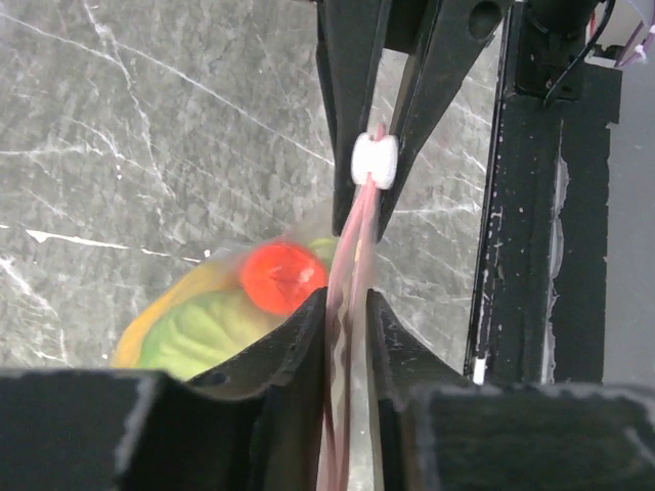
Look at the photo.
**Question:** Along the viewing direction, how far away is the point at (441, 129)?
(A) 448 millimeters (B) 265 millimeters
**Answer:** A

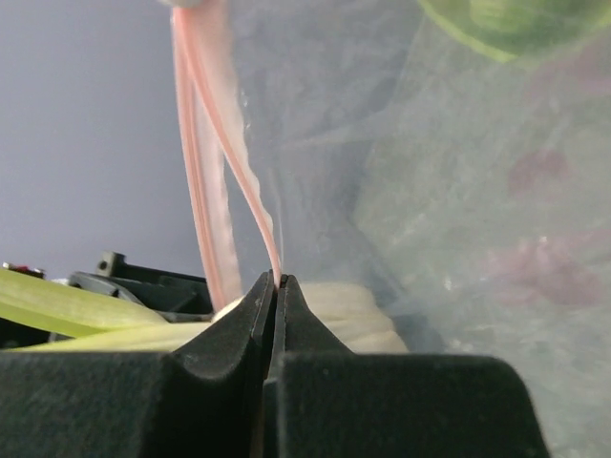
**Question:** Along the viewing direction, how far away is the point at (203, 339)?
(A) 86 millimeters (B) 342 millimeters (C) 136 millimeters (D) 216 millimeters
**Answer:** A

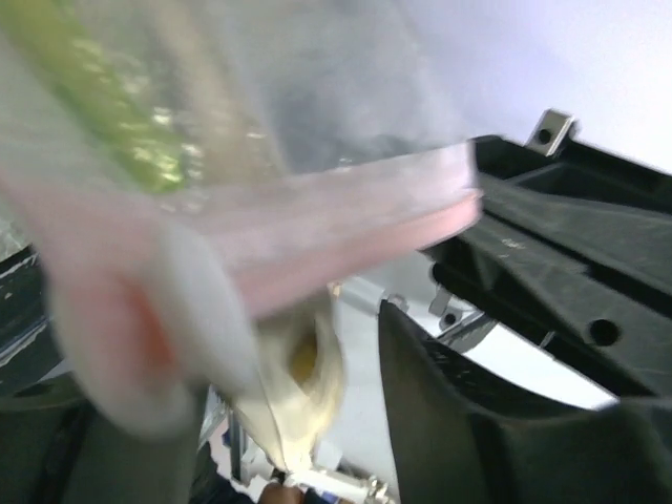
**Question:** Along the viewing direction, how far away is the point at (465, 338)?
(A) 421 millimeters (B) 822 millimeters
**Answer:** B

